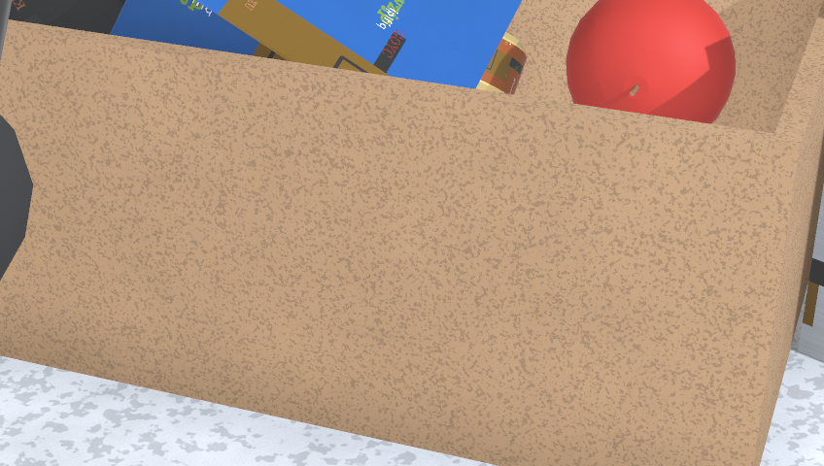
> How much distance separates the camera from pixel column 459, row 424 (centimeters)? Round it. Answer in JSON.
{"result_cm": 68}
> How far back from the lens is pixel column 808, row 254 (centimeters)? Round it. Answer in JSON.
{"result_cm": 79}
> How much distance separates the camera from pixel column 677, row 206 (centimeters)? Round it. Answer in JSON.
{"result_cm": 60}
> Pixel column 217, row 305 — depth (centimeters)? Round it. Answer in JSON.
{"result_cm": 69}
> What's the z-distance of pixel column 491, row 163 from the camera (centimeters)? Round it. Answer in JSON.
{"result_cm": 62}
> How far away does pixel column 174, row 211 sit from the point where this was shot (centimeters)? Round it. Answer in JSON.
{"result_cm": 68}
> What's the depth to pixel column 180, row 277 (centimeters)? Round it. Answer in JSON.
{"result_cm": 69}
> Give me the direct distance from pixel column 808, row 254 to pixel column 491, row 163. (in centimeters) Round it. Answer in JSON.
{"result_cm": 24}
